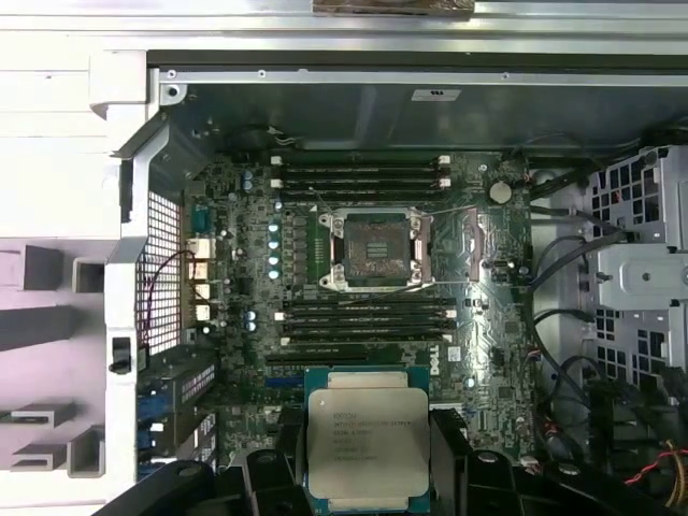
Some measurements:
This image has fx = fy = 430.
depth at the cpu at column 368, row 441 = 0.145 m
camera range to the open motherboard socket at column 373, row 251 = 0.382 m
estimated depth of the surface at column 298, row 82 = 0.238 m
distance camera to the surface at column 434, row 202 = 0.388 m
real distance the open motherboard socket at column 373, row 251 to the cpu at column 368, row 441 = 0.249 m
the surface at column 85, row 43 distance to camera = 0.403 m
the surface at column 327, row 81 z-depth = 0.238 m
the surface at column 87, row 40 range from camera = 0.403 m
